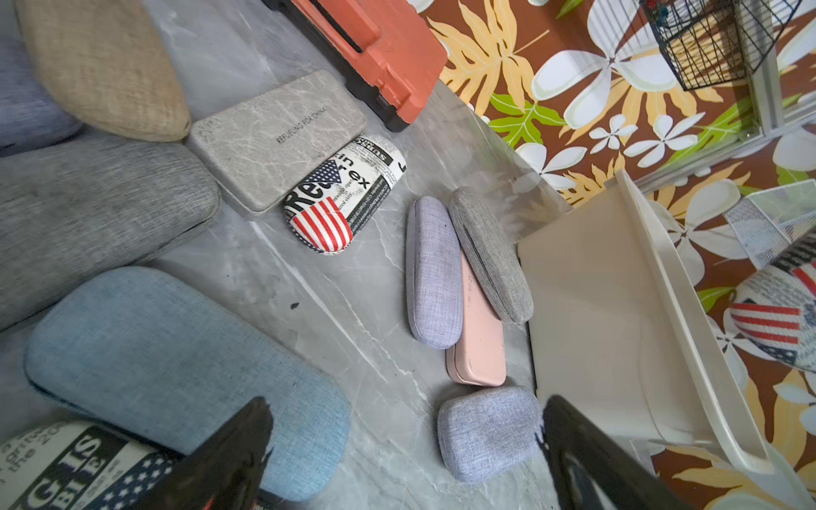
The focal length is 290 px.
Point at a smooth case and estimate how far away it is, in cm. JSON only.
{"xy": [474, 358], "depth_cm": 28.5}
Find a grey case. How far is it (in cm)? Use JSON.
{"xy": [262, 142], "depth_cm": 21.4}
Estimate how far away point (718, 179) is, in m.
0.666
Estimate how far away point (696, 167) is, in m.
0.694
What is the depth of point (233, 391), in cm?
14.7
